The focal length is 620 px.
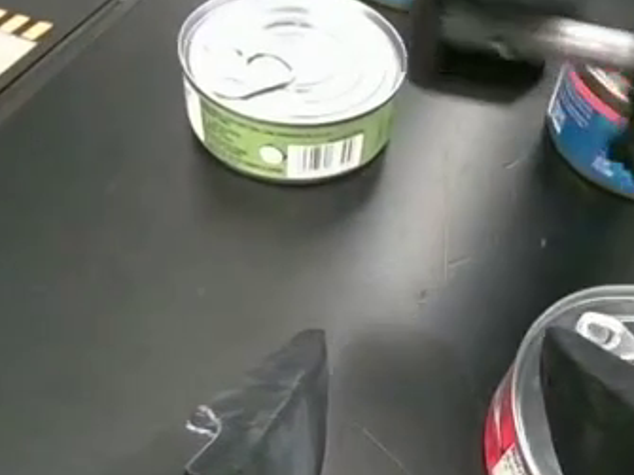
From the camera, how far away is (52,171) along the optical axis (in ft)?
0.794

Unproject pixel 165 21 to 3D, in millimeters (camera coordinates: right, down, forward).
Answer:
(-70, -102, 305)

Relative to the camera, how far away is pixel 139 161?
0.810 feet

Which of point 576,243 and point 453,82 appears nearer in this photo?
point 453,82

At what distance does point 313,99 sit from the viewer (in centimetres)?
22.5

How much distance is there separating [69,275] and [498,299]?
0.478ft

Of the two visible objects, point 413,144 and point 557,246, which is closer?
point 557,246

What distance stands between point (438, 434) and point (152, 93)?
0.601ft

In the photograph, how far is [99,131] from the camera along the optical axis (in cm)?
25.6

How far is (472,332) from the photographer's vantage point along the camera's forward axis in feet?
0.671

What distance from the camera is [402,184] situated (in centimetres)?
24.6

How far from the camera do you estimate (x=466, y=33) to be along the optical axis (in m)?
0.133

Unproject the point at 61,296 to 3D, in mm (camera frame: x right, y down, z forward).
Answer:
(-81, 19, 208)

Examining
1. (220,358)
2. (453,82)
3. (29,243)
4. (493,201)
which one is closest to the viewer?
(453,82)

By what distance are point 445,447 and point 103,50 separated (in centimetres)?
22.5

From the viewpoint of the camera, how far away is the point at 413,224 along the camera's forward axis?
233mm

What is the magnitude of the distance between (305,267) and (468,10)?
0.117 metres
